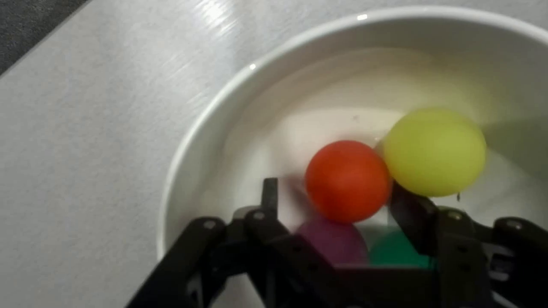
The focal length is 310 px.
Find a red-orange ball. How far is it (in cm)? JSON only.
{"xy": [347, 176], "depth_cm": 14.3}
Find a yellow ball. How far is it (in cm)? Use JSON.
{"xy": [434, 140], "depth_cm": 13.6}
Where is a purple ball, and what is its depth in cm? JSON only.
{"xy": [335, 238], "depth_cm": 15.1}
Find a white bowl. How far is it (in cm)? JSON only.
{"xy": [388, 61], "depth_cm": 15.4}
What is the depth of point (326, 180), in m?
0.147
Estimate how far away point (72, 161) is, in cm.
20.3
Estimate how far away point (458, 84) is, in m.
0.157
